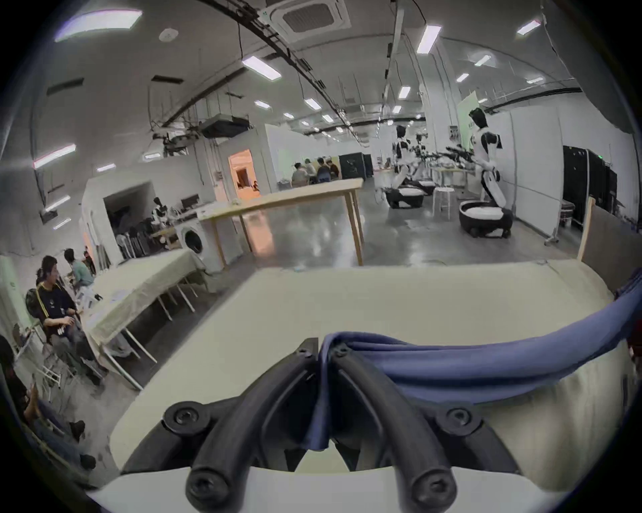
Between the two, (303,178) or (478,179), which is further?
(303,178)

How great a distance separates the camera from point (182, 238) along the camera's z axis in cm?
208.9

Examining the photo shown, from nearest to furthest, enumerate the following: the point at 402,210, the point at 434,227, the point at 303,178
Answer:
1. the point at 434,227
2. the point at 402,210
3. the point at 303,178

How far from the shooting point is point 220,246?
2113 millimetres

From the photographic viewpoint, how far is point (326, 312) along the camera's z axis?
2.092 ft

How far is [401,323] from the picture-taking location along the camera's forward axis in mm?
520

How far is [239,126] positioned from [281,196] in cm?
574.5

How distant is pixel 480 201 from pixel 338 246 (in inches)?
76.51

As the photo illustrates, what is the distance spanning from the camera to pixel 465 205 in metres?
1.877

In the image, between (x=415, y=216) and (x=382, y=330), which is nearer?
(x=382, y=330)

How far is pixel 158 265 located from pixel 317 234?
2228 mm

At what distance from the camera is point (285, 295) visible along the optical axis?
0.775 metres

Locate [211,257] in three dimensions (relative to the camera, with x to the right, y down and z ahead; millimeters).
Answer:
(-1347, 4, 2092)

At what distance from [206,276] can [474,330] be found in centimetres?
193.1

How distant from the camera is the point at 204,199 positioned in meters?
6.420

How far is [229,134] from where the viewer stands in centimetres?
536.5

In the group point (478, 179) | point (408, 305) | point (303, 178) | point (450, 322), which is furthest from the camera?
point (303, 178)

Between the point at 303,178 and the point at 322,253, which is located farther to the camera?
the point at 303,178

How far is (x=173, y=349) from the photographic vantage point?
1.081m

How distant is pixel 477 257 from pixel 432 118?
4.594m

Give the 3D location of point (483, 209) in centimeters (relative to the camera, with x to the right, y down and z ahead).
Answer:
(186.5, -55.1, 162.5)

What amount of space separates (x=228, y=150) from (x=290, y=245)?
6.112 m

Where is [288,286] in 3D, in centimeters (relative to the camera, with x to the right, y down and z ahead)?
(-14.7, 13.0, 83.6)
